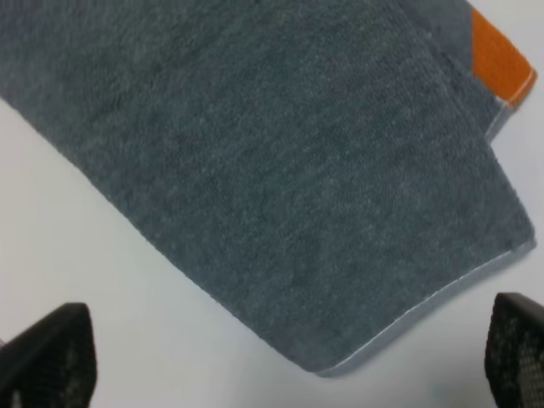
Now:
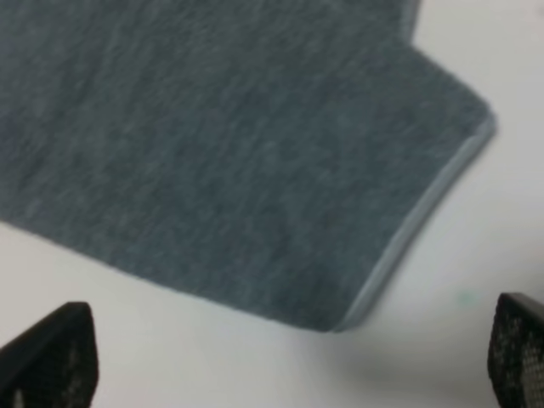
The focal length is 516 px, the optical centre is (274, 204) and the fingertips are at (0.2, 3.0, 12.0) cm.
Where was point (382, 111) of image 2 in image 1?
[442, 195]
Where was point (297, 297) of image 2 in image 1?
[299, 329]
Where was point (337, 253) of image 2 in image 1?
[350, 304]
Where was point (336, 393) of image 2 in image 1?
out of view
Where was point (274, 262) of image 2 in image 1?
[292, 287]
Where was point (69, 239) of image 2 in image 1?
[110, 186]
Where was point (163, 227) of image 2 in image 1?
[205, 213]
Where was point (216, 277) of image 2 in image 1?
[232, 279]
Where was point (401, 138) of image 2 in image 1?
[448, 225]
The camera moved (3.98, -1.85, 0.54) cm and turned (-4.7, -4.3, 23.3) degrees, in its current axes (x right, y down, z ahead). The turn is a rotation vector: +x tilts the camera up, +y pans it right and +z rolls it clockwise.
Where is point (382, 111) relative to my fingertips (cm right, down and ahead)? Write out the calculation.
Same point in image 1: (442, 195)
Lens distortion: small
With the camera's turn undone = (442, 195) rotated by (4.7, 4.3, -23.3) degrees = (460, 76)
Disparity in x = 460 - 382 = 78 px
Pixels from centre = 460 - 274 = 186 px
Depth = (focal length * move right - pixels from centre * move ahead) / disparity = (516 * 3.98 - 186 * 0.54) / 78 = (2053.68 - 100.44) / 78 = 1953.24 / 78 = 25.0 cm
Right of the camera = (x - centre x) * depth / focal length = (382 - 274) * 25.0 / 516 = 5.2 cm
Down from the camera = (y - centre y) * depth / focal length = (111 - 204) * 25.0 / 516 = -4.5 cm
From the fingertips = (right, down, depth) - fingertips = (5.2, -4.5, 25.0) - (0.2, 3.0, 12.0) = (5.0, -7.5, 13.0) cm
Would closing now pinch that exact spot? no
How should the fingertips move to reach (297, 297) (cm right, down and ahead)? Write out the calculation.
Same point in image 1: (299, 329)
Lens distortion: small
With the camera's turn undone = (299, 329) rotated by (4.7, 4.3, -23.3) degrees = (375, 259)
Disparity in x = 375 - 297 = 78 px
Pixels from centre = 375 - 274 = 101 px
Depth = (focal length * move right - pixels from centre * move ahead) / disparity = (516 * 3.98 - 101 * 0.54) / 78 = (2053.68 - 54.54) / 78 = 1999.14 / 78 = 25.6 cm
Right of the camera = (x - centre x) * depth / focal length = (297 - 274) * 25.6 / 516 = 1.1 cm
Down from the camera = (y - centre y) * depth / focal length = (297 - 204) * 25.6 / 516 = 4.6 cm
From the fingertips = (right, down, depth) - fingertips = (1.1, 4.6, 25.6) - (0.2, 3.0, 12.0) = (0.9, 1.6, 13.6) cm
Would closing now pinch that exact spot? no
